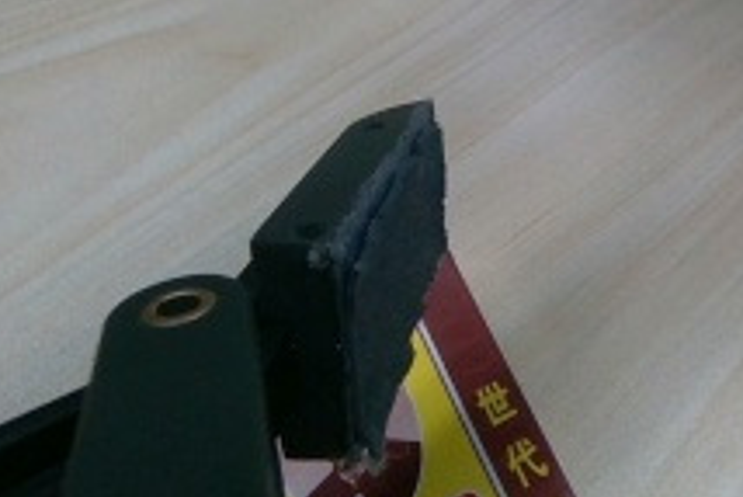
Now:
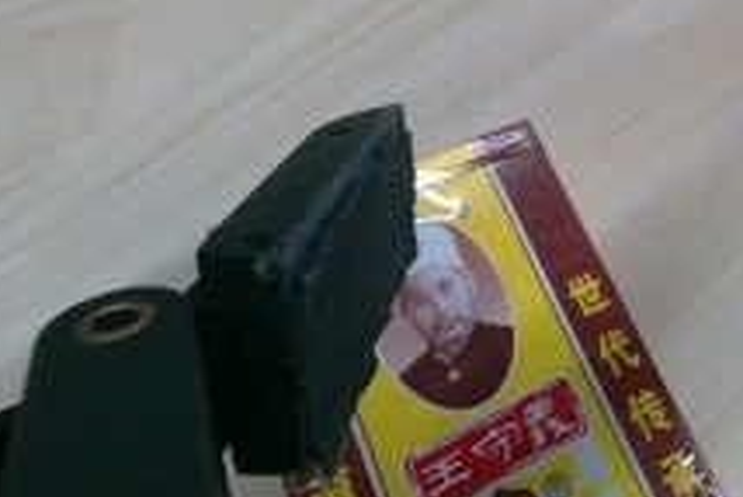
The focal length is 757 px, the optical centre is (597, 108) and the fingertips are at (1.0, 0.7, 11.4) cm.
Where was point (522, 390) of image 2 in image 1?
out of view
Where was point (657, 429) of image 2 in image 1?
out of view
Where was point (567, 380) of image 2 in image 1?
[476, 495]
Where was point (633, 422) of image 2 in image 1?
out of view
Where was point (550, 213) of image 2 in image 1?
[457, 321]
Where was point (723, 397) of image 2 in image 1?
[631, 495]
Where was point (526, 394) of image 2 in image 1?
out of view
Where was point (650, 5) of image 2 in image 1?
[558, 100]
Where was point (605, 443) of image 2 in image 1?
out of view
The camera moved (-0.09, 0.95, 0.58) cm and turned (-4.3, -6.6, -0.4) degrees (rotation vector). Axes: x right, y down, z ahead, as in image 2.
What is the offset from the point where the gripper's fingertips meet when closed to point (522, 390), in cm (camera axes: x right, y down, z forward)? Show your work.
Match in image 1: out of view, so can't triangulate
Estimated depth ~ 12.1 cm
Right of the camera = (x - centre x) * depth / focal length = (522 - 597) * 12.1 / 757 = -1.2 cm
Down from the camera = (y - centre y) * depth / focal length = (390 - 108) * 12.1 / 757 = 4.5 cm
Offset = (right, down, depth) - fingertips = (-1.2, 4.5, 12.1) - (1.0, 0.7, 11.4) = (-2.2, 3.8, 0.7) cm
Would the fingertips close on that exact spot? no
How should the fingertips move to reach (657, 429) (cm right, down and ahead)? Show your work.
Match in image 1: out of view, so can't triangulate
Estimated depth ~ 12.2 cm
Right of the camera = (x - centre x) * depth / focal length = (657 - 597) * 12.2 / 757 = 1.0 cm
Down from the camera = (y - centre y) * depth / focal length = (429 - 108) * 12.2 / 757 = 5.2 cm
Offset = (right, down, depth) - fingertips = (1.0, 5.2, 12.2) - (1.0, 0.7, 11.4) = (0.0, 4.5, 0.8) cm
Would the fingertips close on that exact spot? no
